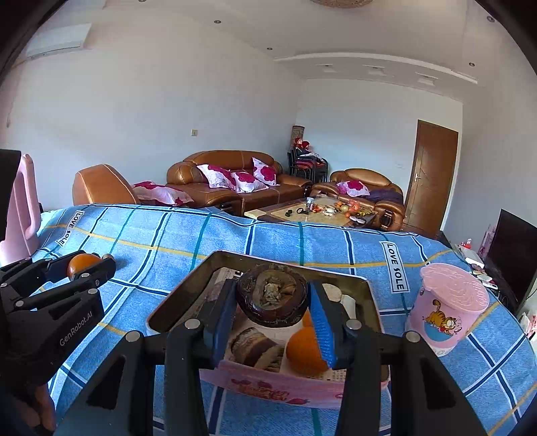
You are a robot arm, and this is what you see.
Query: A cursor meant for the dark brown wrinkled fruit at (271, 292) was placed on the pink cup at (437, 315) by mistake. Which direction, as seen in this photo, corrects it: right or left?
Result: left
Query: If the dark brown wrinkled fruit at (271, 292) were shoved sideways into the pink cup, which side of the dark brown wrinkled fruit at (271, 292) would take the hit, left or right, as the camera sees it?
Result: right
